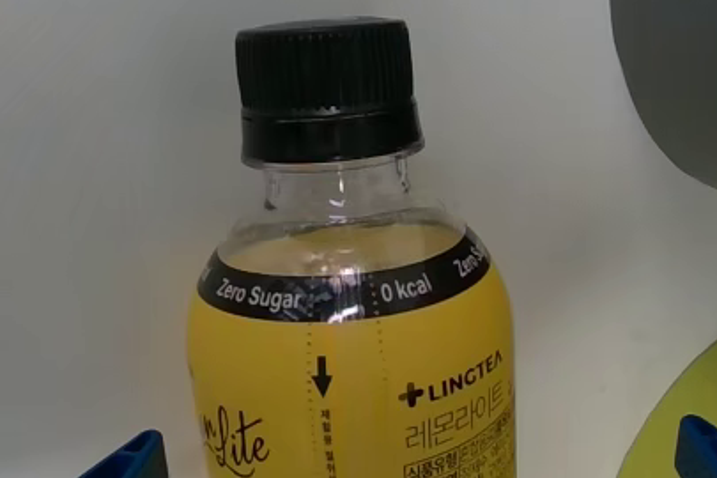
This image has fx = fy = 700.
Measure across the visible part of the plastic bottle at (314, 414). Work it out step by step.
Actual span ≈ 5.8 cm
Endpoints: (196, 417), (513, 410)
Span in pixels = √((513 - 196)² + (417 - 410)²) = 317 px
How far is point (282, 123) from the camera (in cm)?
11.2
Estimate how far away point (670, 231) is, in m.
0.229
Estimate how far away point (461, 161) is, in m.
0.180
